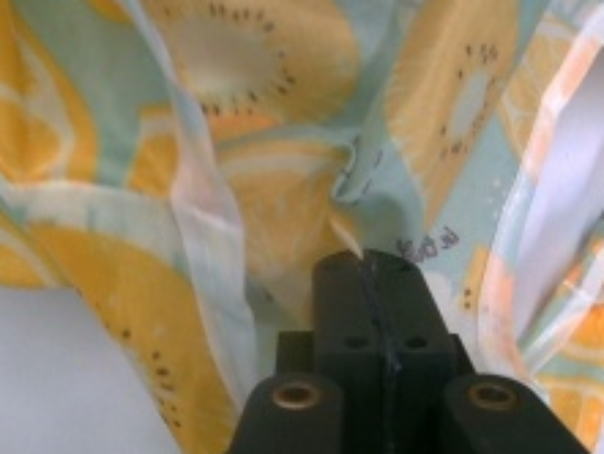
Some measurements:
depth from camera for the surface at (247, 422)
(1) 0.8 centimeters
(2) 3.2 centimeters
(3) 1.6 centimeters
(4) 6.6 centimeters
4

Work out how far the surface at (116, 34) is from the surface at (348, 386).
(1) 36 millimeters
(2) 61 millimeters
2

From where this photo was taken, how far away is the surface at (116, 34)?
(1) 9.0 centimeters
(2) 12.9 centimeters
1

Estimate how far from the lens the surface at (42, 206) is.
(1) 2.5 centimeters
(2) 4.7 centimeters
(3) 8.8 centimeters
3

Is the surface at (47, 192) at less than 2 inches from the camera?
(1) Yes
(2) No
2

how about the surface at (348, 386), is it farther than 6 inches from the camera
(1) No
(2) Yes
1

